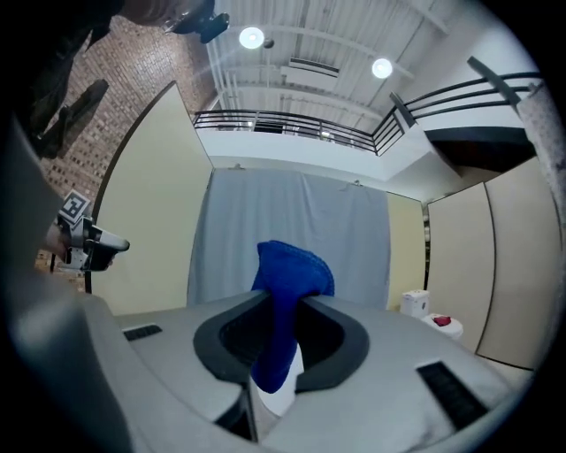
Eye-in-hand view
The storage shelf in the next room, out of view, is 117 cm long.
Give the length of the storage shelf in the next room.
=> 117 cm
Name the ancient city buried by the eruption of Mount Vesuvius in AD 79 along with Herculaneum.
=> Pompeii
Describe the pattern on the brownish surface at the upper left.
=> small brick-like pattern
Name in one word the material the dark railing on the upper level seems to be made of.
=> metal
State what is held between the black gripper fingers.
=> A dark blue piece of fabric is held between the black gripper fingers.
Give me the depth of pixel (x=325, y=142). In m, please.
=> About 2.19 m.
